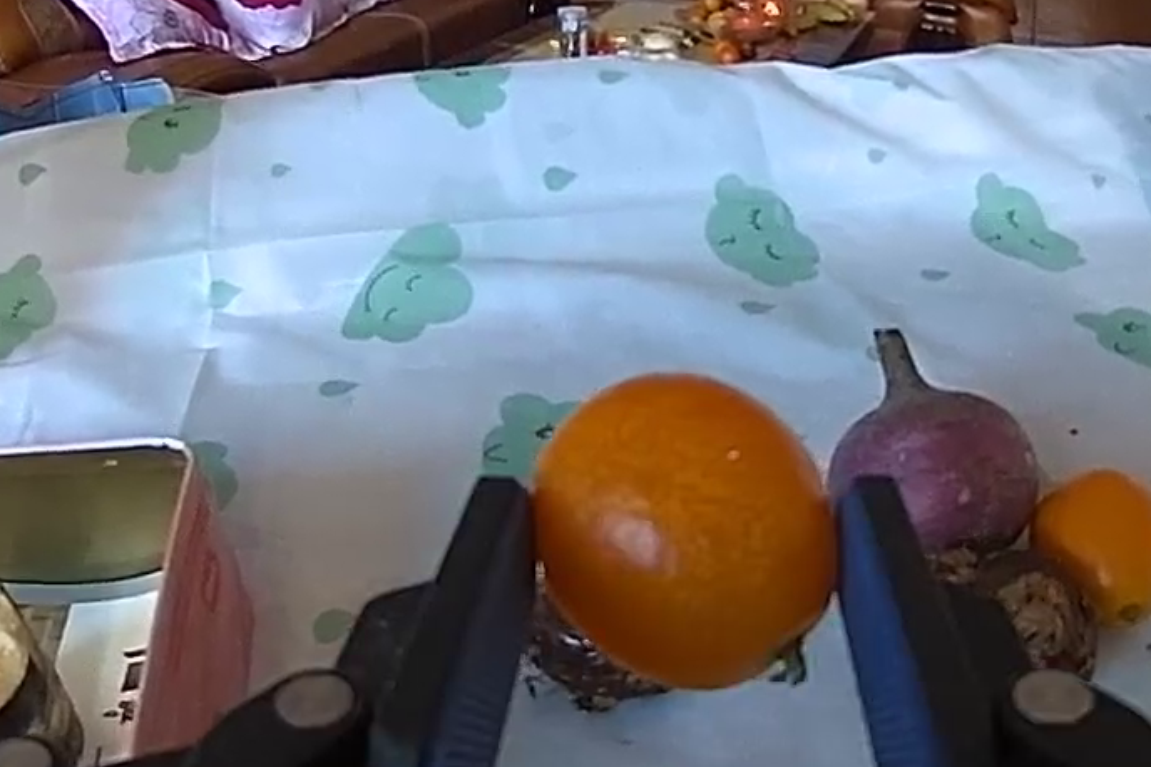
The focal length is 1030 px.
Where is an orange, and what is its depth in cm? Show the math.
Position in the image: (680, 509)
Opposite edges: (570, 415), (793, 639)
Size in the image = sqrt((793 - 570)^2 + (639 - 415)^2) = 316 px
Physical size ≈ 3.7 cm
Depth = focal length * physical size / size in the image = 1030 * 3.7 / 316 = 12.1 cm
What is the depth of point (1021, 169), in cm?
46.2
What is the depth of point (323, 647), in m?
0.218
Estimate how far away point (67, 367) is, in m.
0.318
